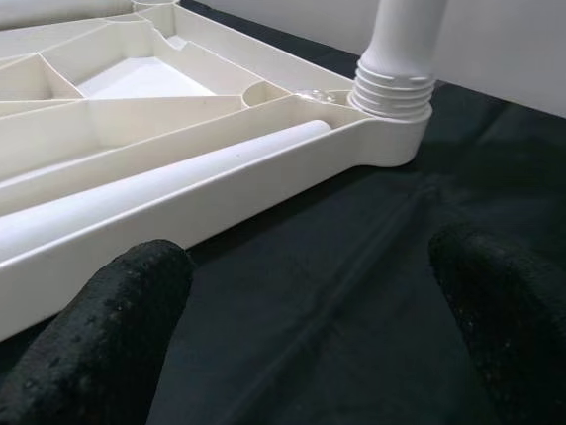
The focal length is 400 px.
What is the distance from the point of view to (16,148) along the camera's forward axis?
258 millimetres

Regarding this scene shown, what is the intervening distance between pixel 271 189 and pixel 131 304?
0.587ft

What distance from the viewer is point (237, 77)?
0.369 meters

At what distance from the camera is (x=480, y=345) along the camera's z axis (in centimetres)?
7.9

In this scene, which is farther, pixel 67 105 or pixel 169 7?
pixel 169 7

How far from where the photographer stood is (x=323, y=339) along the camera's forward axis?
189 millimetres

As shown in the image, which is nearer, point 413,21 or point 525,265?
point 525,265

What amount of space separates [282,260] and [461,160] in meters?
0.190

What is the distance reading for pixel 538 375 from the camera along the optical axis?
62mm

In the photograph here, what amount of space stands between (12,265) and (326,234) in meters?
0.160

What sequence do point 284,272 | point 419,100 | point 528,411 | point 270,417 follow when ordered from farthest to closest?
point 419,100, point 284,272, point 270,417, point 528,411

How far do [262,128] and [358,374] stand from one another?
0.594ft

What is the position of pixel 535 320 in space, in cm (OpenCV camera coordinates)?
(4.1, 1.8, 6.4)

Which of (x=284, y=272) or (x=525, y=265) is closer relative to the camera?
(x=525, y=265)

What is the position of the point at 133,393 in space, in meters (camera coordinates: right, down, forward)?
(-0.025, 0.030, 0.067)

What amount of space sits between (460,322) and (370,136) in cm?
20.8

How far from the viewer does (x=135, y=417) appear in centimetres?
6.7

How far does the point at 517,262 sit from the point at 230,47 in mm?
413

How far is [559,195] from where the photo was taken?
294 mm

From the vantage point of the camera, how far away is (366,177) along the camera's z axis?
0.297 m

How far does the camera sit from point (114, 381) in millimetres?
61

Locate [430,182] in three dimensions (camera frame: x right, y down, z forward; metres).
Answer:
(0.110, -0.022, 0.297)

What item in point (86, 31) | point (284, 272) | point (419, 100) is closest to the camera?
point (284, 272)
